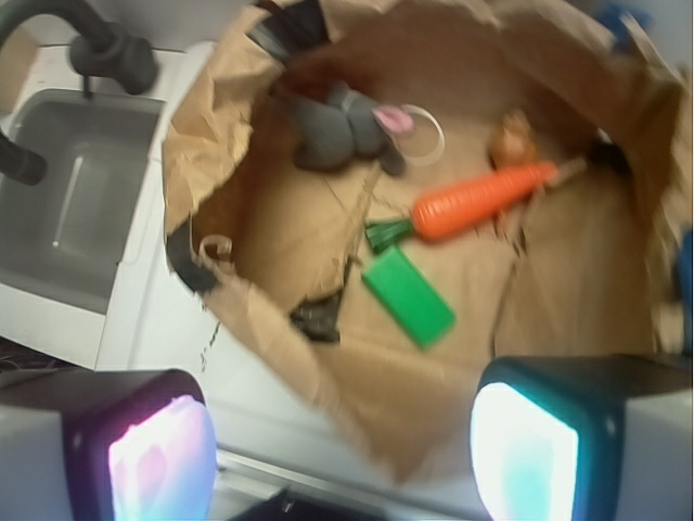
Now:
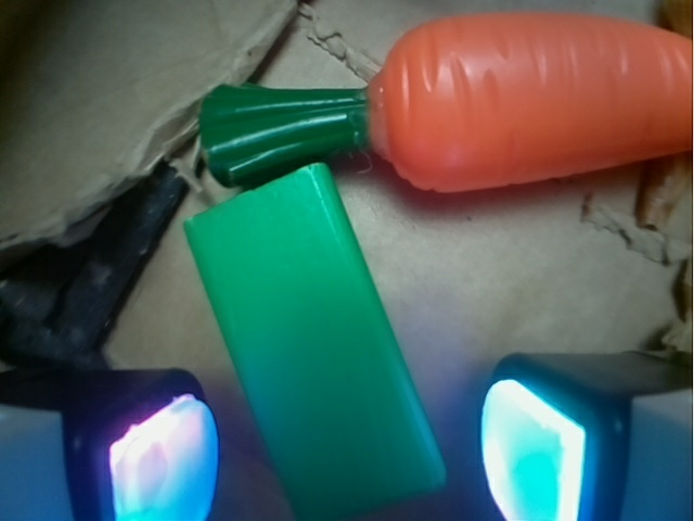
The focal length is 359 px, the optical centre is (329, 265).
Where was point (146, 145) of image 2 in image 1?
[343, 251]
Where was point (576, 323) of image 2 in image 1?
[485, 268]
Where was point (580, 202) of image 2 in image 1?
[475, 231]
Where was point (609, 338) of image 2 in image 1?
[498, 270]
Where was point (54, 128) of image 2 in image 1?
[292, 253]
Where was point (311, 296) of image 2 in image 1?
[408, 280]
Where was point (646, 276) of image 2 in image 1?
[503, 247]
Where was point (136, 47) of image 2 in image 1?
[314, 218]
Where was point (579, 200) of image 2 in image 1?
[474, 231]
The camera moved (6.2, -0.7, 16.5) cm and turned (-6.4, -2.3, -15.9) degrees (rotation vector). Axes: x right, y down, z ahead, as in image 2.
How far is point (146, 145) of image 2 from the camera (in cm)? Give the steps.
Match in image 1: (343, 251)
Lens distortion: small
Without the rotation = (343, 251) rotated by (6.4, 2.3, 15.9) degrees = (366, 217)
Parallax in x = 366 - 146 = 220 px
Pixels from centre = 366 - 329 = 37 px
Depth = (focal length * move right - pixels from centre * move ahead) / parallax = (359 * 6.2 - 37 * 16.5) / 220 = (2225.8 - 610.5) / 220 = 1615.3 / 220 = 7.3 cm
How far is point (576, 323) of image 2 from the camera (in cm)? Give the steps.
Match in image 1: (485, 268)
Lens distortion: too large to triangulate
Depth by eye: about 7.5 cm
